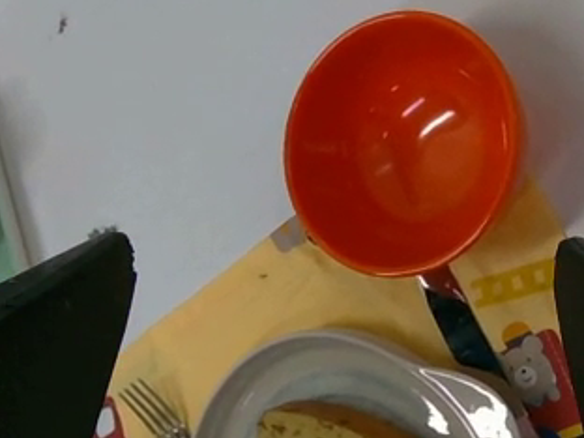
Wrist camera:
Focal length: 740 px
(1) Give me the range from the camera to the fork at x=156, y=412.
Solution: It's about 45.2cm away.
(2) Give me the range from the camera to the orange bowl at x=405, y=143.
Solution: It's about 32.7cm away.
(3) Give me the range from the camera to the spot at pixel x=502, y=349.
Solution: It's about 31.9cm away.
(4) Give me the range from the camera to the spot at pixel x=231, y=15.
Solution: It's about 44.1cm away.
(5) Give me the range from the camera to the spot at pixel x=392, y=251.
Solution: It's about 30.7cm away.
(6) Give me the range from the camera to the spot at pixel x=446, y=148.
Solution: It's about 31.6cm away.
